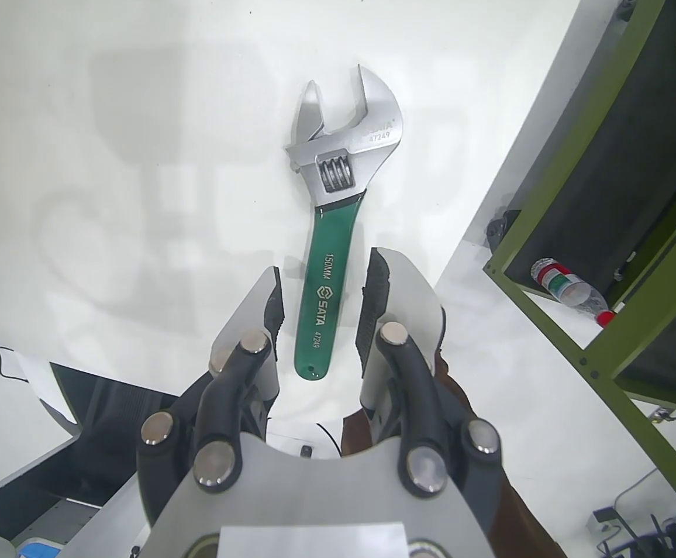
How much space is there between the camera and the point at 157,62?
9.7 centimetres

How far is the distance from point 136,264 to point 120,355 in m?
0.079

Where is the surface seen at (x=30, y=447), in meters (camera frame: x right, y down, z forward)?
(-1.741, 0.965, 1.377)

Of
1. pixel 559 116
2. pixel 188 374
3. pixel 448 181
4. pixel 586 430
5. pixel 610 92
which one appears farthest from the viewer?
pixel 586 430

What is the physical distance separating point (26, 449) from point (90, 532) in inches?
72.25

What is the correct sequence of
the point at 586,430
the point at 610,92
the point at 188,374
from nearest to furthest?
the point at 188,374
the point at 610,92
the point at 586,430

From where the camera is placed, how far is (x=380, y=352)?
0.084 m

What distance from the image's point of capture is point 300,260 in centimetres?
13.9

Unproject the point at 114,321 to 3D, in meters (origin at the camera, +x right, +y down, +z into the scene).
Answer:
(-0.138, 0.027, 0.163)

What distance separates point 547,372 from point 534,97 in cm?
128.2

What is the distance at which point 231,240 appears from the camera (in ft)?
0.439

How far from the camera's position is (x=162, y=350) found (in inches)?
6.83

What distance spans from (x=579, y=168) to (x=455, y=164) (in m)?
0.664

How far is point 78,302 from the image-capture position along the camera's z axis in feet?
0.512

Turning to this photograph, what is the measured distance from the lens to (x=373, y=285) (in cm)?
10.9

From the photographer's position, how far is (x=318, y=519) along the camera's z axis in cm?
5.0

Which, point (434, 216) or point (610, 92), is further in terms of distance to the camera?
point (610, 92)

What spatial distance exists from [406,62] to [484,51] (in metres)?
0.028

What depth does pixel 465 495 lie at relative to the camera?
5.8 centimetres

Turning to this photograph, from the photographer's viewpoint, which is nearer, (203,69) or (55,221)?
(203,69)

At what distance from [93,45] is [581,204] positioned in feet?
2.676

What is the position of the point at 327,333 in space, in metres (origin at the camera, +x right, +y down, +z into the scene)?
(-0.007, 0.028, 0.147)
